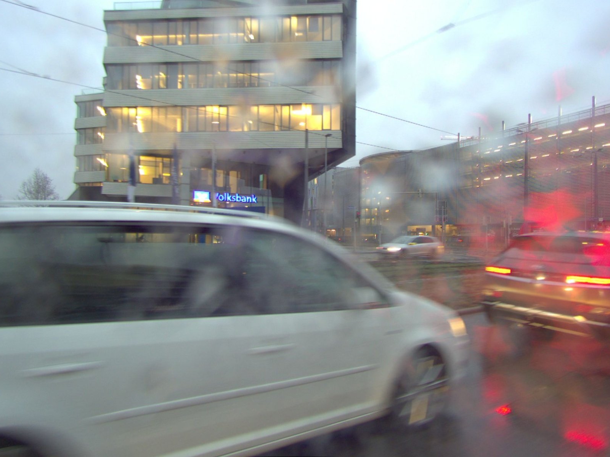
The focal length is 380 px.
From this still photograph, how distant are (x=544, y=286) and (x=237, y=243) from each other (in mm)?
4719

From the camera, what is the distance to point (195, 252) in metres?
2.18

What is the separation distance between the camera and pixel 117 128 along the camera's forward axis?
2027 millimetres

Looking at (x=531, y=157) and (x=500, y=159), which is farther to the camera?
(x=500, y=159)

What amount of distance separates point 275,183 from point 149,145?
1474 centimetres

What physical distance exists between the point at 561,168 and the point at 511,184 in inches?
373

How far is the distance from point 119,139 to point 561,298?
3449 centimetres

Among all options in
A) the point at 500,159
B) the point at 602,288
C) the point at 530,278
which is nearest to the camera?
the point at 602,288

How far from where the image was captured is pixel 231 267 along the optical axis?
2.24 m

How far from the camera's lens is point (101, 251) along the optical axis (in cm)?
192

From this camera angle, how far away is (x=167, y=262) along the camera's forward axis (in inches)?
82.8

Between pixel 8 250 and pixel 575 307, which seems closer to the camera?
pixel 8 250

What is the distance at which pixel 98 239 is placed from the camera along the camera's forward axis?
1930 mm

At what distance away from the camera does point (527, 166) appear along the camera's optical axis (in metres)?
75.7

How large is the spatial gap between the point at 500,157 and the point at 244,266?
8953cm

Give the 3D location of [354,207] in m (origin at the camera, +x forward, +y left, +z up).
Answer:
(29.82, -3.84, 1.58)

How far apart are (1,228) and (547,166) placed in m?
86.1

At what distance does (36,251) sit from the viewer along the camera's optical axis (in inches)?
68.8

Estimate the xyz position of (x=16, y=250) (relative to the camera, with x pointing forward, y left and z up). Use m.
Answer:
(1.70, 1.35, -0.10)

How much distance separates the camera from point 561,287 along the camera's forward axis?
5.07m

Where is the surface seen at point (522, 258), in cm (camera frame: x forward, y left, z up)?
(549, -310, -41)

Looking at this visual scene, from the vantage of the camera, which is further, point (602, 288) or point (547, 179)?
point (547, 179)

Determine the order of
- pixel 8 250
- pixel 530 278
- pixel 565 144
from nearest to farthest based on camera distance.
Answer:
pixel 8 250, pixel 530 278, pixel 565 144
